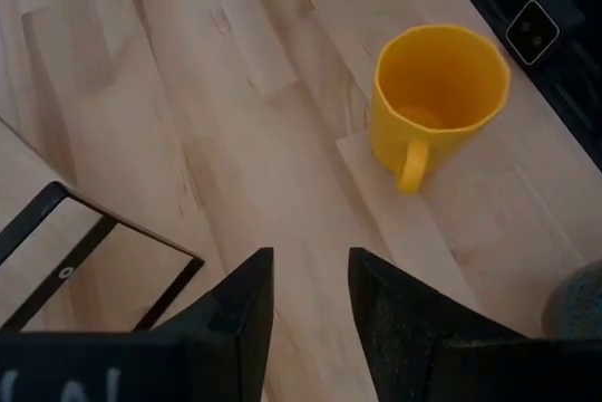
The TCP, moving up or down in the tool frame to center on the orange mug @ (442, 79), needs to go 5 centimetres up.
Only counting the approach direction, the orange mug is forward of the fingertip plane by 21 centimetres.
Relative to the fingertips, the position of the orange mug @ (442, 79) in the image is higher.
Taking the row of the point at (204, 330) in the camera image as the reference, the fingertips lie above it.
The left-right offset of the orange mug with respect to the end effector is 12 centimetres to the right.
